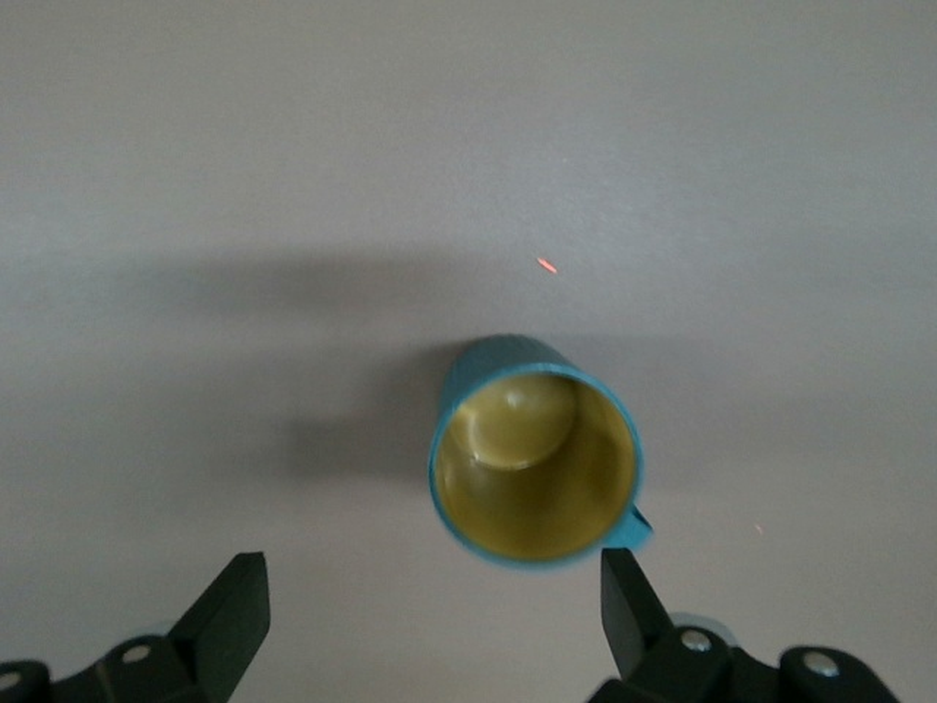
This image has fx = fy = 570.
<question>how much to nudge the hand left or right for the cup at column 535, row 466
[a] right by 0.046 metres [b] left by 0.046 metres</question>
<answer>a</answer>
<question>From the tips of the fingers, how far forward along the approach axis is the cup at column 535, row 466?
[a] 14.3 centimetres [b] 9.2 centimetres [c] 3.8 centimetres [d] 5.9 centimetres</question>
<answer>a</answer>
